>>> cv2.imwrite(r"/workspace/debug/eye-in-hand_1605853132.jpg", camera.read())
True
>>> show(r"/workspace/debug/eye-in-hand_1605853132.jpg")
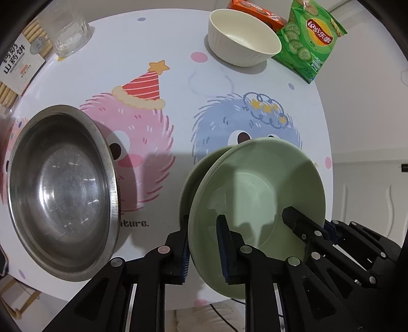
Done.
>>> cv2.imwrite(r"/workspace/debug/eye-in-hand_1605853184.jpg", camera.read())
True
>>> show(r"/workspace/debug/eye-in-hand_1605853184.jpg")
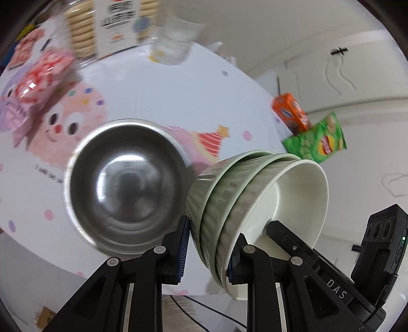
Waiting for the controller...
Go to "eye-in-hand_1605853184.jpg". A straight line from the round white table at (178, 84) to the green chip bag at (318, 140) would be 36.3 cm long.
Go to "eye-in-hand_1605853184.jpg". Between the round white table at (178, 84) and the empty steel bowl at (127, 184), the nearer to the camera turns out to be the empty steel bowl.
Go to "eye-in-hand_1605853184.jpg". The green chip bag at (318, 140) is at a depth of 32.6 cm.
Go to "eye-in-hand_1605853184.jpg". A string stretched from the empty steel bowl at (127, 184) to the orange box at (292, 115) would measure 41.3 cm.
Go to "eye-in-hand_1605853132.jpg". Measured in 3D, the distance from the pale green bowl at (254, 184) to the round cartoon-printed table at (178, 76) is 16.3 cm.
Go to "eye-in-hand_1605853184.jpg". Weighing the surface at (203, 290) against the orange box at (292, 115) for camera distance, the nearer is the surface at (203, 290).
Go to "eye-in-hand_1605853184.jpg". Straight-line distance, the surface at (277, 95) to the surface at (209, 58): 152.2 cm.
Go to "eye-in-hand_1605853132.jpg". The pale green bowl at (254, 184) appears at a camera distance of 14.1 cm.
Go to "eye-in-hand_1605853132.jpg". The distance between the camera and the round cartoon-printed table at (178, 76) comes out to 17.3 cm.
